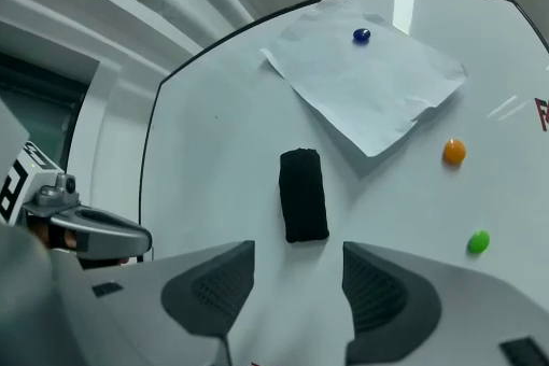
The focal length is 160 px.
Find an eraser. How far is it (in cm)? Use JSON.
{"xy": [303, 194], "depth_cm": 18.7}
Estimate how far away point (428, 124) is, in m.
0.17
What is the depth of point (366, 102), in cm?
20.2
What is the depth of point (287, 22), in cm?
30.2
